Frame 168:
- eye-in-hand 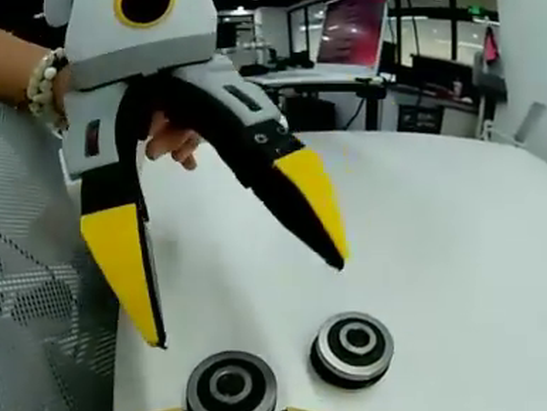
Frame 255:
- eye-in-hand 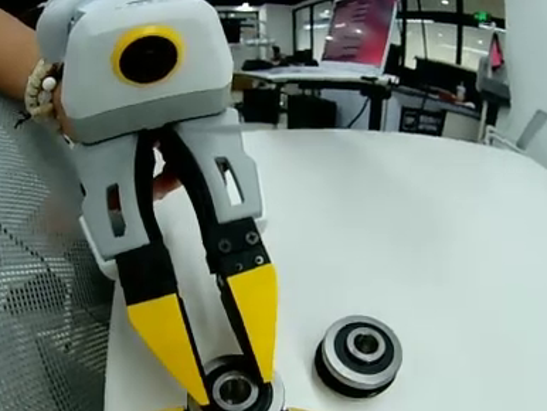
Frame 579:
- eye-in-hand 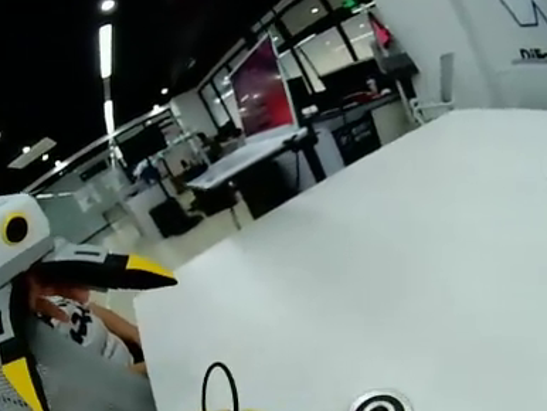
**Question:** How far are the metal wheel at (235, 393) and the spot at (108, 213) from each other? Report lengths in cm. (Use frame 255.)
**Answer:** about 10 cm

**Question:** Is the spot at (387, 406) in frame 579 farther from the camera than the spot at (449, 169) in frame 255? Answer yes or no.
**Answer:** no

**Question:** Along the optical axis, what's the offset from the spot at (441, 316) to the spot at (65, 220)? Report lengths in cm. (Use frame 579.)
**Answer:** about 373 cm

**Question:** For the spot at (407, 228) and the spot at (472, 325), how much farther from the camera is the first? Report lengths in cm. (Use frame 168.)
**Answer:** about 10 cm

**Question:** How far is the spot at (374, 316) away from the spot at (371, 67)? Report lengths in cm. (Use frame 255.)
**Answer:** about 54 cm

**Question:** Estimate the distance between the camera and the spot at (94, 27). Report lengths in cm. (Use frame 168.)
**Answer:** about 10 cm

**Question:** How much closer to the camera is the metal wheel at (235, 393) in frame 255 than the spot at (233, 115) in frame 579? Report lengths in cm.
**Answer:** 453 cm

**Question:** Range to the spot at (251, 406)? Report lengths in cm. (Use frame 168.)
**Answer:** about 11 cm

